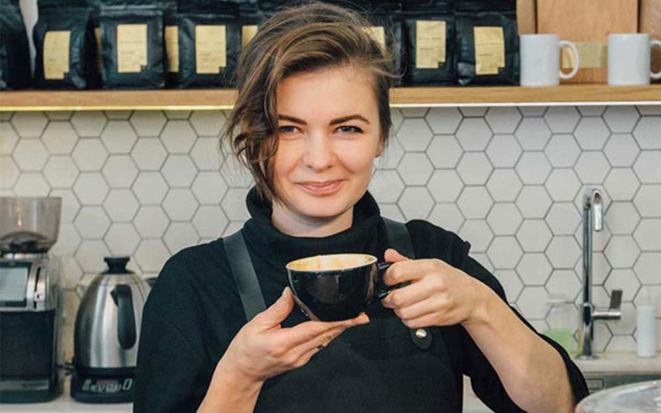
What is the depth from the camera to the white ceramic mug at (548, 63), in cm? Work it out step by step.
Opposite edges: (519, 60), (580, 60)
Actual size across the view ≈ 13.9 cm
Size in pixels = 580 - 519 = 61 px
Focal length ≈ 1120 px
Depth = focal length · actual size / size in pixels = 1120 · 13.9 / 61 = 255.2 cm
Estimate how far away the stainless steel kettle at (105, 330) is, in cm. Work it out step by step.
Opposite edges: (120, 256), (96, 403)
Actual size across the view ≈ 34.5 cm
Size in pixels = √((120 - 96)² + (403 - 256)²) = 149 px
Depth = focal length · actual size / size in pixels = 1120 · 34.5 / 149 = 259.3 cm
